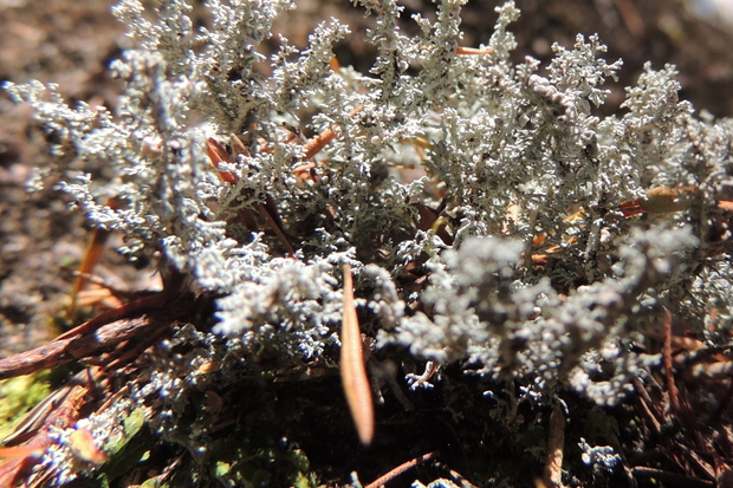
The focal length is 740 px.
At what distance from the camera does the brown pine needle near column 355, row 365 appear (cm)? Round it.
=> 5 centimeters
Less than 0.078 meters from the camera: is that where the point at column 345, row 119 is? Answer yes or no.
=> Yes
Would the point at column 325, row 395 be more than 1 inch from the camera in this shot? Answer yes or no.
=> Yes
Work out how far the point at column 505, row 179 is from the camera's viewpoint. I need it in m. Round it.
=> 0.06 meters
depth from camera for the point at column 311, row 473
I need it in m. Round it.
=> 0.06 meters
